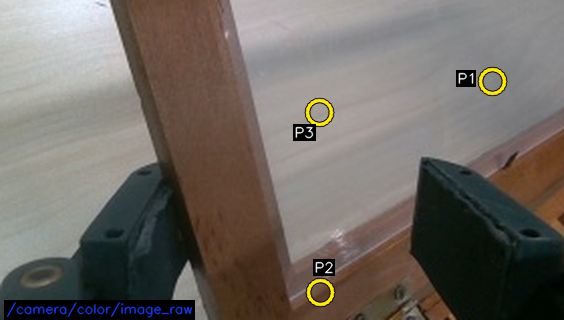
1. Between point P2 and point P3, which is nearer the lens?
Point P2.
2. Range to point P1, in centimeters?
30.1 centimeters.
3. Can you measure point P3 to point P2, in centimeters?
13.7 centimeters.
